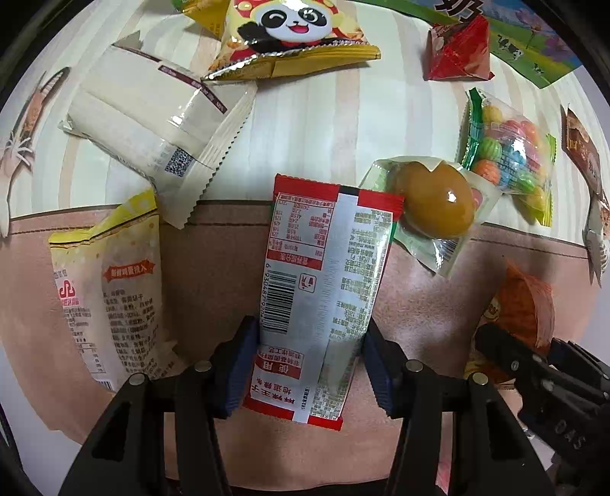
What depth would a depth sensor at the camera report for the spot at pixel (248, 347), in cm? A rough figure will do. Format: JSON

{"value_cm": 9}

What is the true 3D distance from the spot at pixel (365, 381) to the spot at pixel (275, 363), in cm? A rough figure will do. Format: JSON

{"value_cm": 6}

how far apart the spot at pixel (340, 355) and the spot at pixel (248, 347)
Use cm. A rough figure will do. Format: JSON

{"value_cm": 4}

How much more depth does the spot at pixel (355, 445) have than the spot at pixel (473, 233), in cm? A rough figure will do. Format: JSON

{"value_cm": 2}

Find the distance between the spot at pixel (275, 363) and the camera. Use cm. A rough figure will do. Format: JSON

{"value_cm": 11}

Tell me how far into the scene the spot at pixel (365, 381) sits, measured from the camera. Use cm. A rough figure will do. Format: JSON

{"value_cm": 13}

